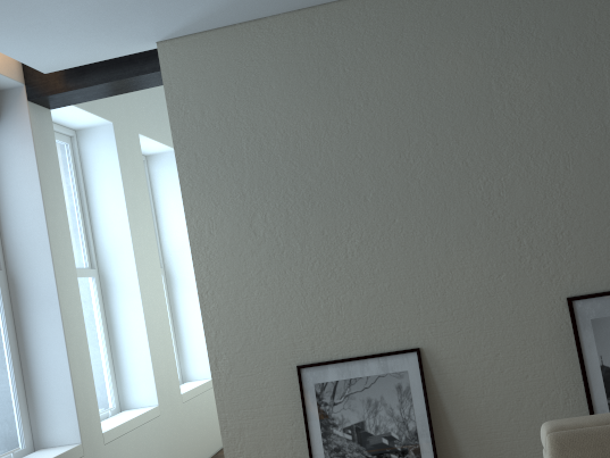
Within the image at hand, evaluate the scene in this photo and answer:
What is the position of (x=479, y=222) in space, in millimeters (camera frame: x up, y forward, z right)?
(35, 5674, 956)

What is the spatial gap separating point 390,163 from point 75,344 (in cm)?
236

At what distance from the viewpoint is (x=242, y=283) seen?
5.84m

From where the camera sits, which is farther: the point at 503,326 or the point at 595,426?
the point at 503,326

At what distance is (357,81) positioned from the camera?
579 cm

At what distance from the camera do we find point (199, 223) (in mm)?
5885

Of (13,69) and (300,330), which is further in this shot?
(13,69)

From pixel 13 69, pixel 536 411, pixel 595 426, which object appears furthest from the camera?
pixel 13 69

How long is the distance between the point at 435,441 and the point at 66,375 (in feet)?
7.64

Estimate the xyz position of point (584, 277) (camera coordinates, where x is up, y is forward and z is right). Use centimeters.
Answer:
(-27, 559, 149)

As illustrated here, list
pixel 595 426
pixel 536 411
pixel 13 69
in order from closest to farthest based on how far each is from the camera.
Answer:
1. pixel 595 426
2. pixel 536 411
3. pixel 13 69

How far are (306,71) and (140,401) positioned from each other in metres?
3.43

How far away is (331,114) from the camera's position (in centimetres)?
581

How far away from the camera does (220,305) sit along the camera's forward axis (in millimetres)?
5854

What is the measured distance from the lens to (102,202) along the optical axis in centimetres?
811

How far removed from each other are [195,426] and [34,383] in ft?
9.49

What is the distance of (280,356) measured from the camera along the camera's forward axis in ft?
19.0

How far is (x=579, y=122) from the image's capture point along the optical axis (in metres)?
5.62

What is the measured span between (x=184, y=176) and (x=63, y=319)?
4.17ft

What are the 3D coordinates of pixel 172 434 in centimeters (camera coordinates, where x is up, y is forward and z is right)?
(-170, 820, -109)

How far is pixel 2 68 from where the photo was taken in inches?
238

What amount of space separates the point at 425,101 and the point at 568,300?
1.33 meters
